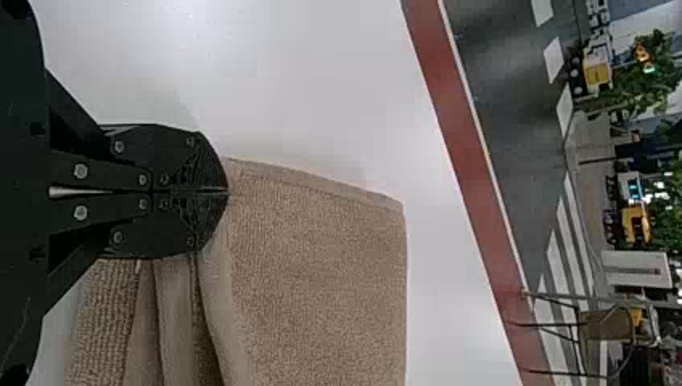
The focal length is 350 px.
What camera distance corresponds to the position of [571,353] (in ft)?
12.872

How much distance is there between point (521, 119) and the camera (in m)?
3.700

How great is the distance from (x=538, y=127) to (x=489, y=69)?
1.520 metres

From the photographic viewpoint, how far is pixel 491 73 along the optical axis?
314.9 cm

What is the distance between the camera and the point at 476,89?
9.250ft

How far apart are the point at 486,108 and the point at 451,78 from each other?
643 millimetres

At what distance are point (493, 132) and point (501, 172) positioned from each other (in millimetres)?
352

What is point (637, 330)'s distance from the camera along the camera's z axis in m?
2.995

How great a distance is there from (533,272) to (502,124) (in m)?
1.441

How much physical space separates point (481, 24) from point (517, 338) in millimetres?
2713

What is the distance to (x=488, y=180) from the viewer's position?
9.020 feet

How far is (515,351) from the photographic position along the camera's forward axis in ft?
8.960

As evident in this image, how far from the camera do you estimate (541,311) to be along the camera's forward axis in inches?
129.63

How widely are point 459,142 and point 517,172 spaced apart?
1273mm

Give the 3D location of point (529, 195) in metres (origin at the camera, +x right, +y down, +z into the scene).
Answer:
(1.931, 0.040, 3.545)

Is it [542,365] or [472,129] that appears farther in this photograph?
[542,365]

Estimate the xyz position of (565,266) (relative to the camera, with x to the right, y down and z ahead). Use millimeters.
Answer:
(2705, 902, 4168)

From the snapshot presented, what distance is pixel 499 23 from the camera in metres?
3.545

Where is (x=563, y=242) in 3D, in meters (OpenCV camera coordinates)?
(2.732, 0.621, 4.243)
